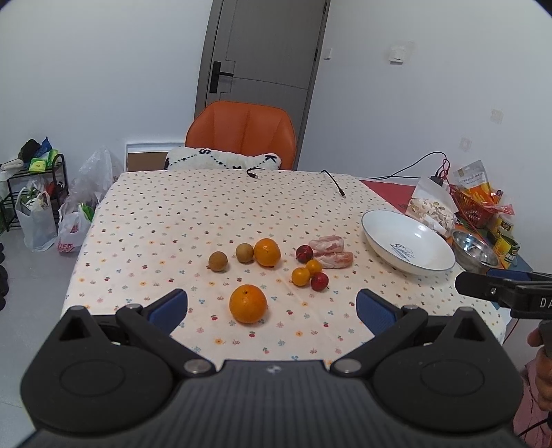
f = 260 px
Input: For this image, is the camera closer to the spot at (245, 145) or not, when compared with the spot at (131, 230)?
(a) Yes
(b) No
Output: (b)
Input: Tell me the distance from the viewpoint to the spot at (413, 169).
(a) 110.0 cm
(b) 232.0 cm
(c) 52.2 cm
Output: (a)
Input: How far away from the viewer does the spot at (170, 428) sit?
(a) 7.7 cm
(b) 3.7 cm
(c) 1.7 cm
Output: (b)
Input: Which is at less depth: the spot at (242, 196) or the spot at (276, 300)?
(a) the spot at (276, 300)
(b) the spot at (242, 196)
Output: (a)
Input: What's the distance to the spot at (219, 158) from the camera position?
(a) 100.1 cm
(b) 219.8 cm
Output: (a)
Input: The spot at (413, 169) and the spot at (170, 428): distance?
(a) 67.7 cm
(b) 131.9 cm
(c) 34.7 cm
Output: (b)
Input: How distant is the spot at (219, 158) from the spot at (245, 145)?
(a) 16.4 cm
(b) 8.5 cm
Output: (a)
